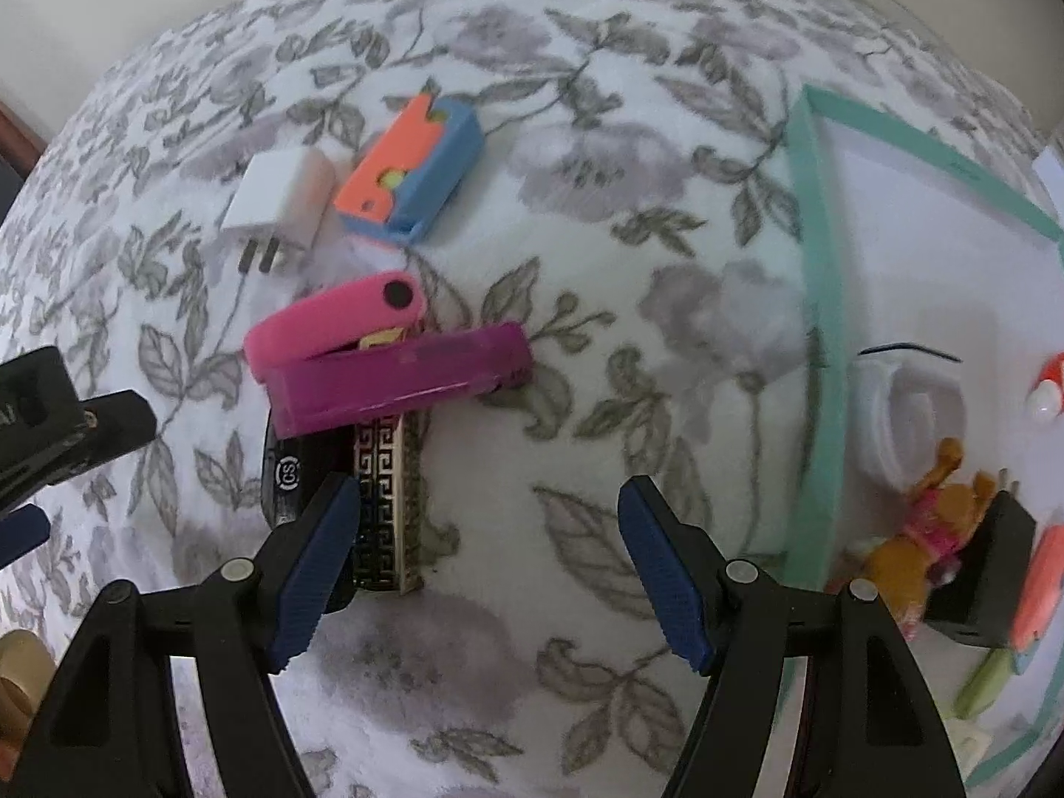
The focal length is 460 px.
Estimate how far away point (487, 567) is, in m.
0.13
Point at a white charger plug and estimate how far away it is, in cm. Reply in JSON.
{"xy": [281, 191], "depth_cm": 16.6}
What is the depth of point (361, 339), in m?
0.12
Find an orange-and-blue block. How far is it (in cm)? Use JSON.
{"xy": [412, 171], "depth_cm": 16.3}
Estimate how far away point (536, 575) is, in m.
0.13
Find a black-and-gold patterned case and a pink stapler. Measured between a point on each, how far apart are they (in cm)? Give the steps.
Black-and-gold patterned case: pixel (381, 503), depth ~ 12.3 cm
Pink stapler: pixel (337, 318), depth ~ 11.8 cm
Difference across the image ~ 5.3 cm
Depth difference = 12.3 - 11.8 = 0.5 cm
Straight-line distance = sqrt(difference across the image**2 + depth difference**2) = sqrt(5.3**2 + 0.5**2) = 5.3 cm
